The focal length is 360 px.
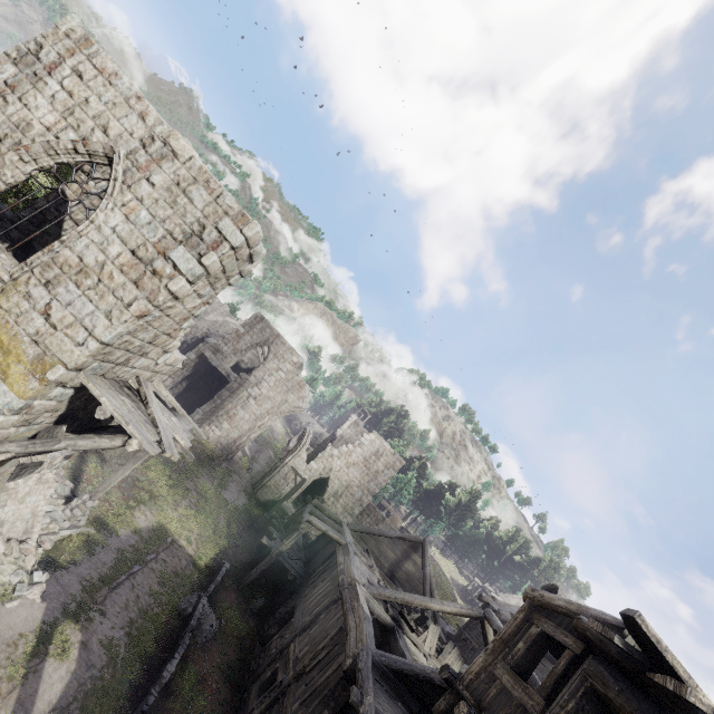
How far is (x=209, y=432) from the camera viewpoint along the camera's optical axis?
97.2ft

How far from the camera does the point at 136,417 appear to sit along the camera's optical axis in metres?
8.50

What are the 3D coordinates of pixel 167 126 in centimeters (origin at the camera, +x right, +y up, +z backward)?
(-422, 514, -796)

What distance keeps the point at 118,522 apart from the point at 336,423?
60502 mm

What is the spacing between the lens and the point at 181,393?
96.3 feet

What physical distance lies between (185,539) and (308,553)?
813 cm

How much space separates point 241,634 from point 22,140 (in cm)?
1876

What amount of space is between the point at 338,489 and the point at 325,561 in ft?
39.7

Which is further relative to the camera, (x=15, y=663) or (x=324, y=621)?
(x=324, y=621)

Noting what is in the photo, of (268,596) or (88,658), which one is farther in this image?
(268,596)

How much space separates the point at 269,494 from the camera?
3008 cm

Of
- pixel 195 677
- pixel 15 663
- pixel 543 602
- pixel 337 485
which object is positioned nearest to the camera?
pixel 543 602

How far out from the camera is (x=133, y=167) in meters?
7.70

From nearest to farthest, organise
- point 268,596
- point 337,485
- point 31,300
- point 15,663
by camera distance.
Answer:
point 31,300 → point 15,663 → point 268,596 → point 337,485

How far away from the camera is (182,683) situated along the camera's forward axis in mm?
11539

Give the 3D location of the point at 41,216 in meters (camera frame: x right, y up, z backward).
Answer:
(-9.45, 4.20, -10.70)

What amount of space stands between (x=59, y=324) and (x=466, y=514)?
65664mm

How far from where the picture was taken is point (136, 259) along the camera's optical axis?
7512 mm

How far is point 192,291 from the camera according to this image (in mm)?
8391

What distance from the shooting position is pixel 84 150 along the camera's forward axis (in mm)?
7523

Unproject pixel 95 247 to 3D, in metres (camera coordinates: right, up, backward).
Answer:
(-5.40, 2.27, -7.37)

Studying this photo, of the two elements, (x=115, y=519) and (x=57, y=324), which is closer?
(x=57, y=324)

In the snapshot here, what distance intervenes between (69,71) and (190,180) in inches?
130
